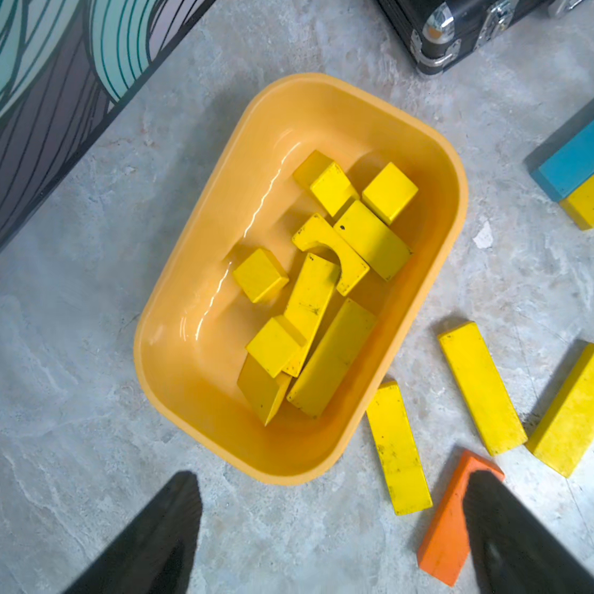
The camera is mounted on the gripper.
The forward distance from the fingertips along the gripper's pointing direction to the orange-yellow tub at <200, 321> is 19.4cm.
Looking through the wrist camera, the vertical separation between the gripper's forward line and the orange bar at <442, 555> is 20.7cm down.
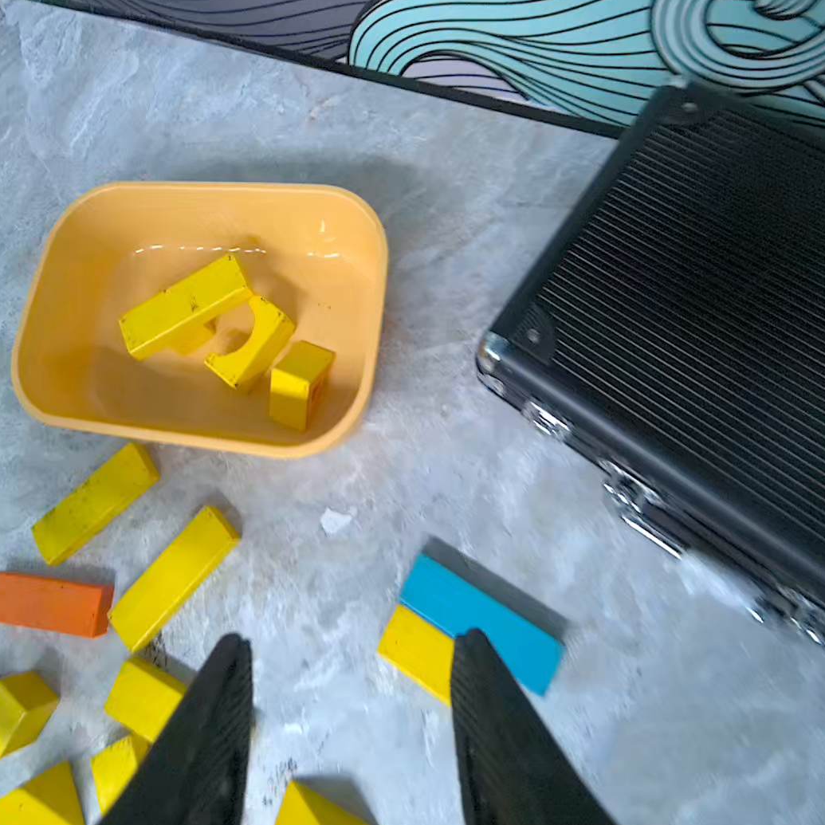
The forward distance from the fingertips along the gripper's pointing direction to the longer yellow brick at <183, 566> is 18.6cm.
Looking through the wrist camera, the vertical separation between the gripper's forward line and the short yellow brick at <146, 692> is 22.5cm down.
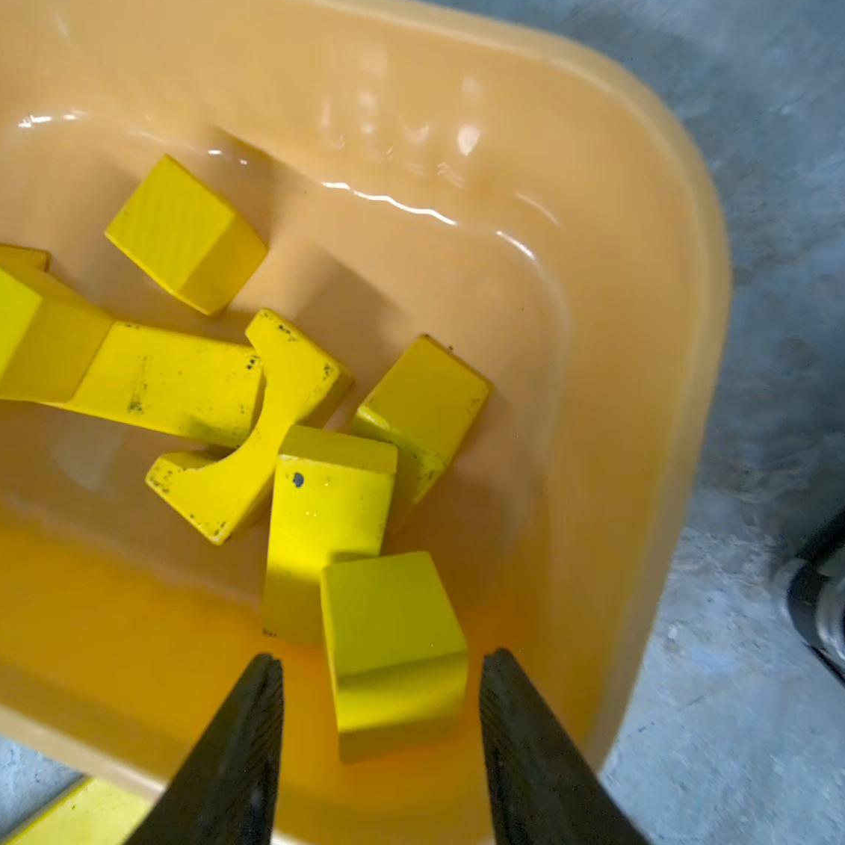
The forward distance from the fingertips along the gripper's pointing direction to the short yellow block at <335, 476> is 4.5cm.
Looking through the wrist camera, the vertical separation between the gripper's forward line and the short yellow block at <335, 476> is 1.1cm up.
